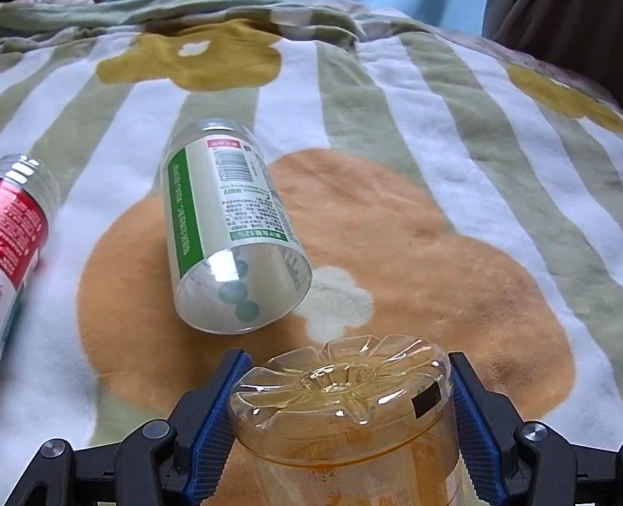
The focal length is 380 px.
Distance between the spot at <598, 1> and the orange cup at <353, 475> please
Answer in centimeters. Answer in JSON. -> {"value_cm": 129.4}
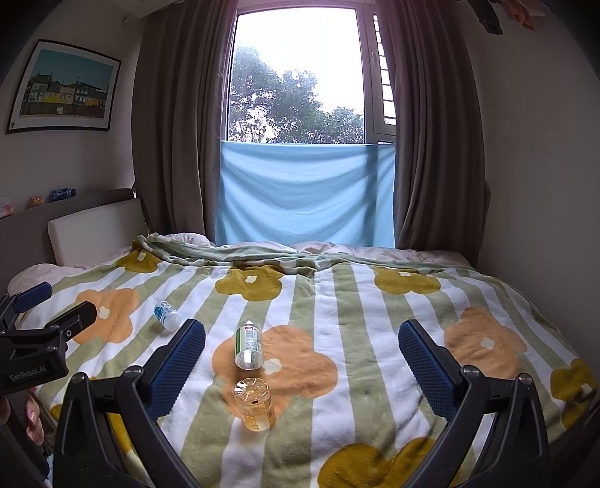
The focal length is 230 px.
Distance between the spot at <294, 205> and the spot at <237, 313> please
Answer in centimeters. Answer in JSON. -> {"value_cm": 85.3}
